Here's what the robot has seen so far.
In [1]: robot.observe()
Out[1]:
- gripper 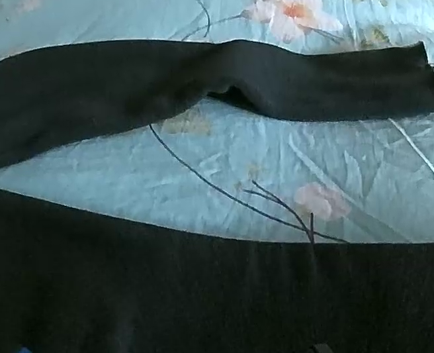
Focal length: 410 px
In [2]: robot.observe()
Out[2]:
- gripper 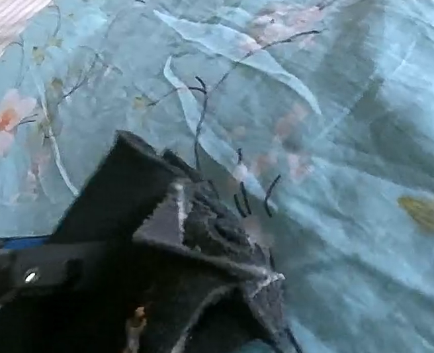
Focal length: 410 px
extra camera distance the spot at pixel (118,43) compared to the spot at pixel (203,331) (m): 0.261
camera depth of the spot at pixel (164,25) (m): 0.311
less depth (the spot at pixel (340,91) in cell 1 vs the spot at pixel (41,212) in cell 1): spot at pixel (41,212) in cell 1
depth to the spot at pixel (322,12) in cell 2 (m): 0.193
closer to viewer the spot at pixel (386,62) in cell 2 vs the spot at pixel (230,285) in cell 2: spot at pixel (230,285) in cell 2
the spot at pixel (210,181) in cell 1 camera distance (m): 0.227
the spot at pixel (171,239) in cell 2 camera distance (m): 0.089
